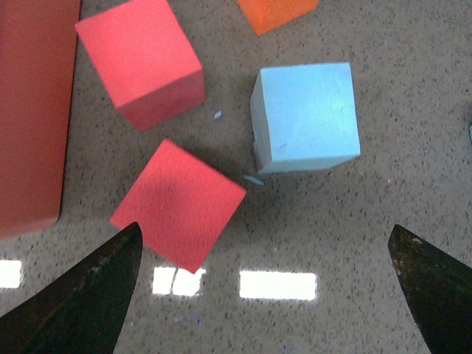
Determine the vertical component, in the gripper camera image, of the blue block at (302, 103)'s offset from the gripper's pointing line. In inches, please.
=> Up 0.7 inches.
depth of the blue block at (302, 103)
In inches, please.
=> 7.2 inches.
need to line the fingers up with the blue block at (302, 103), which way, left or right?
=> Right.
